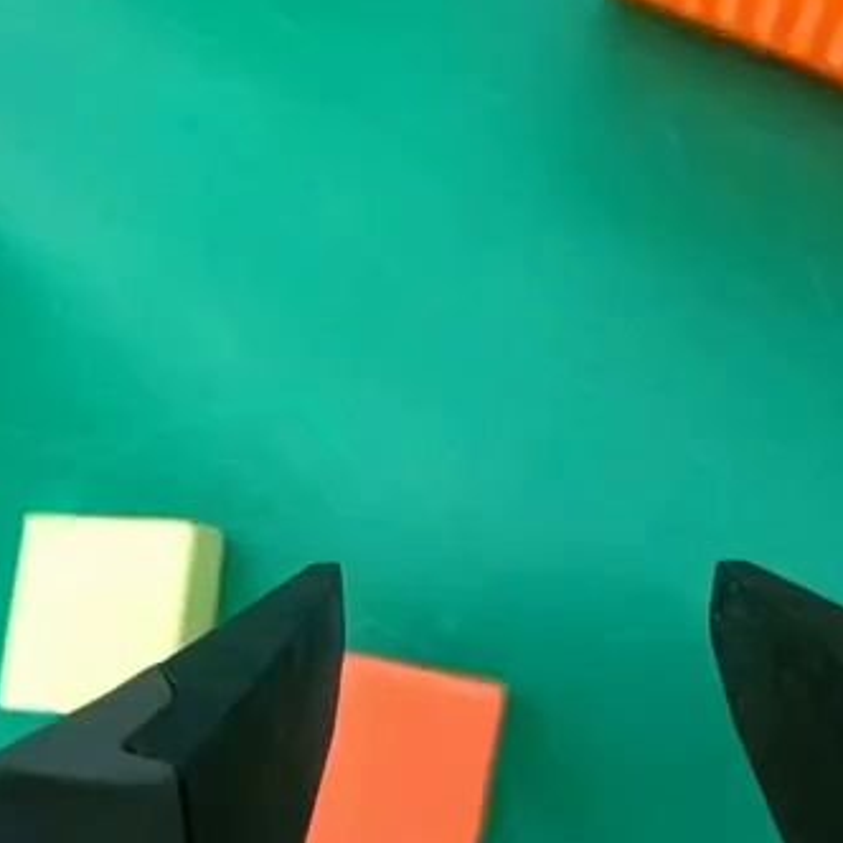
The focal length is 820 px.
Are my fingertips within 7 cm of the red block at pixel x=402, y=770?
yes

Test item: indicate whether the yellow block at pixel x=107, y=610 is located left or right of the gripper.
Looks like left.

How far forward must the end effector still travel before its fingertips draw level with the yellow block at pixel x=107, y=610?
1.8 cm in the pointing direction.

